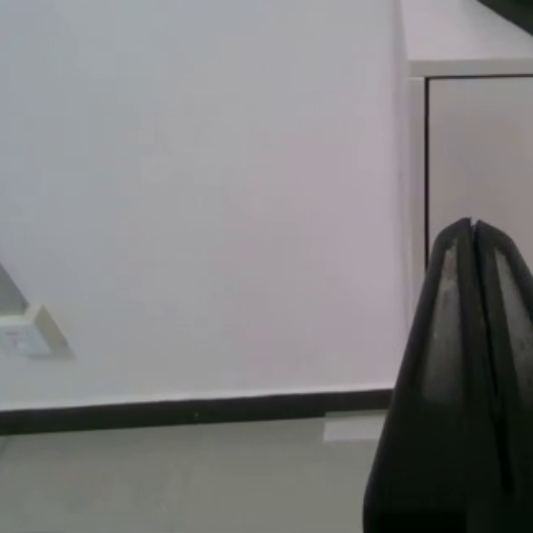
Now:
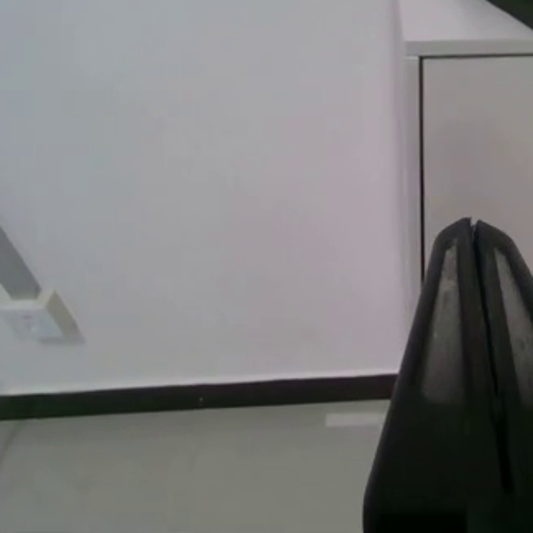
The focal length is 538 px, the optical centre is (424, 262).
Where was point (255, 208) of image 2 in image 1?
[250, 221]
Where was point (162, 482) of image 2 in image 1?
[154, 501]
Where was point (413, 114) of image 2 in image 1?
[418, 138]
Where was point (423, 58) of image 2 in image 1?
[429, 79]
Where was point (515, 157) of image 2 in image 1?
[527, 182]
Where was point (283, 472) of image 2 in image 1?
[280, 491]
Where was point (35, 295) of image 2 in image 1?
[22, 310]
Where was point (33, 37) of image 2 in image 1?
[14, 44]
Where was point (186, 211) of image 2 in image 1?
[178, 225]
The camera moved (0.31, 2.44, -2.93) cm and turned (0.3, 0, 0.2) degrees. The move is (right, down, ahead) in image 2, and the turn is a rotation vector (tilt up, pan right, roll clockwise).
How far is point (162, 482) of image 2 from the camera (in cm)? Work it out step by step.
Same point in image 1: (154, 501)
Lens distortion: small
Without the rotation = (154, 501) rotated by (-0.3, 0, -0.2) degrees = (154, 505)
Shift in y = 505 - 482 = 23 px
Pixels from centre = 505 - 262 = 243 px
Depth = (focal length × move down - pixels from centre × move ahead) / shift = (538 × 2.44 - 243 × (-2.93)) / 23 = (1312.72 - (-711.99)) / 23 = 2024.71 / 23 = 88.0 cm
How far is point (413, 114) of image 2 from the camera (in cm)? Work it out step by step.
Same point in image 1: (418, 138)
Lens distortion: small
Without the rotation = (418, 138) rotated by (-0.3, 0, -0.2) degrees = (418, 141)
Shift in y = 141 - 114 = 27 px
Pixels from centre = 141 - 262 = -121 px
Depth = (focal length × move down - pixels from centre × move ahead) / shift = (538 × 2.44 - (-121) × (-2.93)) / 27 = (1312.72 - 354.53) / 27 = 958.19 / 27 = 35.5 cm
